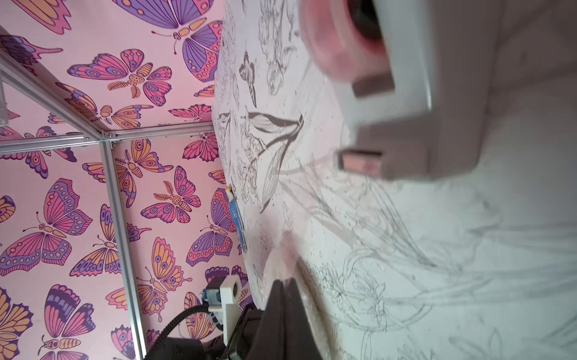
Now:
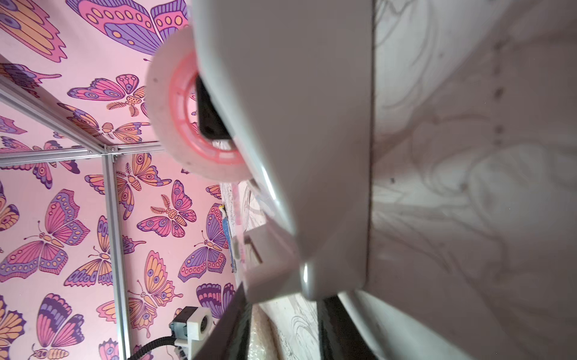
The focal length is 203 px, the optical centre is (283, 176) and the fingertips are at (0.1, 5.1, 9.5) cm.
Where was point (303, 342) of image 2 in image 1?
[364, 272]
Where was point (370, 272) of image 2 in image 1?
[484, 145]
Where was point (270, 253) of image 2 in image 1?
[390, 143]
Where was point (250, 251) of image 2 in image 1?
[356, 159]
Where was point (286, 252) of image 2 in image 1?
[411, 136]
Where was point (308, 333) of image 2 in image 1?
[373, 259]
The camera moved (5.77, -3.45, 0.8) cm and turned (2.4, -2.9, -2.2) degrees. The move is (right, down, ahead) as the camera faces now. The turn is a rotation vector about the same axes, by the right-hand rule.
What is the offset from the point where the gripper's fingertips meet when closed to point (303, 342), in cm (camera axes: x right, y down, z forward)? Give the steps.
In image 1: (364, 272)
Lens distortion: small
With the camera's turn undone = (364, 272) rotated by (-2.4, 2.9, 2.2) degrees = (374, 288)
Parallax in x = 374 - 303 = 71 px
Pixels from centre = 374 - 283 = 91 px
Depth = (focal length × move right - pixels from centre × move ahead) / parallax = (203 × 5.77 - 91 × 0.8) / 71 = (1171.31 - 72.8) / 71 = 1098.51 / 71 = 15.5 cm
Right of the camera ≈ 1.6 cm
Down from the camera ≈ 11.9 cm
From the fingertips = (right, down, depth) - fingertips = (1.6, 11.9, 15.5) - (0.1, 5.1, 9.5) = (1.5, 6.8, 6.0) cm
Between the fingers? no
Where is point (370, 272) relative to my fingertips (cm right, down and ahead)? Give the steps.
In image 1: (484, 145)
Lens distortion: small
With the camera's turn undone = (484, 145) rotated by (-2.4, 2.9, 2.2) degrees = (505, 161)
Parallax in x = 505 - 370 = 135 px
Pixels from centre = 505 - 283 = 222 px
Depth = (focal length × move right - pixels from centre × move ahead) / parallax = (203 × 5.77 - 222 × 0.8) / 135 = (1171.31 - 177.6) / 135 = 993.71 / 135 = 7.4 cm
Right of the camera ≈ 3.1 cm
Down from the camera ≈ 3.3 cm
From the fingertips = (right, down, depth) - fingertips = (3.1, 3.3, 7.4) - (0.1, 5.1, 9.5) = (3.0, -1.8, -2.1) cm
Between the fingers? no
